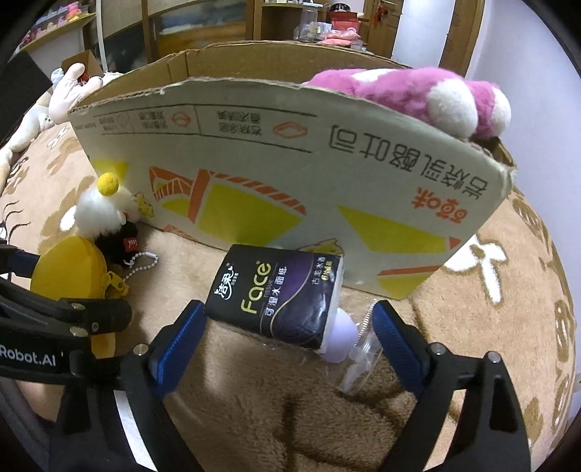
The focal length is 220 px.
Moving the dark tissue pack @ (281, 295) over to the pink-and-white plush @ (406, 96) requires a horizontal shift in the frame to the right.
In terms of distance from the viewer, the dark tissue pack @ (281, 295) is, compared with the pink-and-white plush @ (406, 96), farther.
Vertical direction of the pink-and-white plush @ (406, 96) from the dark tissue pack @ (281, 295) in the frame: up
